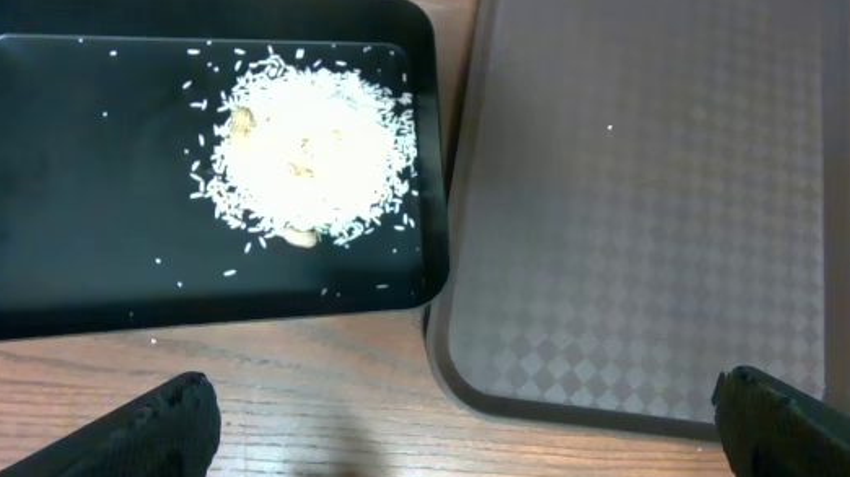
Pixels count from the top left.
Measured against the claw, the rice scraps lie left.
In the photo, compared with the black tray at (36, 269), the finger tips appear lower.
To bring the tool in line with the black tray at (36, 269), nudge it left.
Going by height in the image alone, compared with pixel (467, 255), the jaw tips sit lower.
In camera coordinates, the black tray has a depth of 286 millimeters.
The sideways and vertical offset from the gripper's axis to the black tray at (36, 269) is 233 millimeters to the left and 82 millimeters down.
